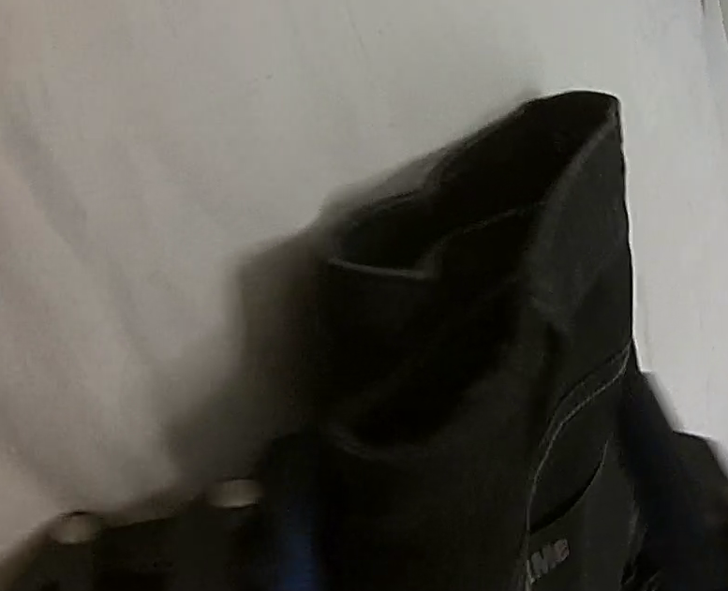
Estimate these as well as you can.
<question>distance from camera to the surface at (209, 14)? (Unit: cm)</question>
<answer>about 9.9 cm</answer>
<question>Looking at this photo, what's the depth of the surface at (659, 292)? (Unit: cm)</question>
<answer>about 39.8 cm</answer>
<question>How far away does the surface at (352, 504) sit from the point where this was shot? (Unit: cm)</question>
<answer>about 9.7 cm</answer>
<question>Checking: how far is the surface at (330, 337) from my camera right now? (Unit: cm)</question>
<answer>about 12.4 cm</answer>
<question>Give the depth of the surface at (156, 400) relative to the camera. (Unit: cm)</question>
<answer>about 9.5 cm</answer>
